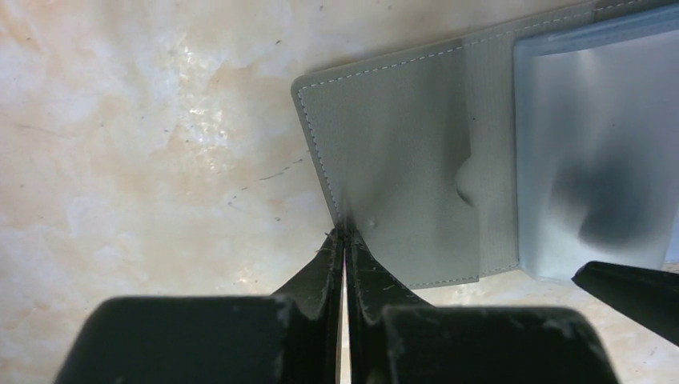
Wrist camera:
the spot at (326, 115) depth from viewpoint (centimeters) = 13.0
depth to the spot at (44, 234) (centimeters) = 16.0
the spot at (647, 142) distance to camera (centimeters) = 12.3
range delta the spot at (105, 301) minus the spot at (219, 182) (centimeters) = 3.3
camera depth of the spot at (235, 146) (centimeters) = 13.8
distance camera to the spot at (49, 149) (centimeters) = 14.1
direct distance the spot at (49, 149)–the spot at (326, 115) (centimeters) = 11.6
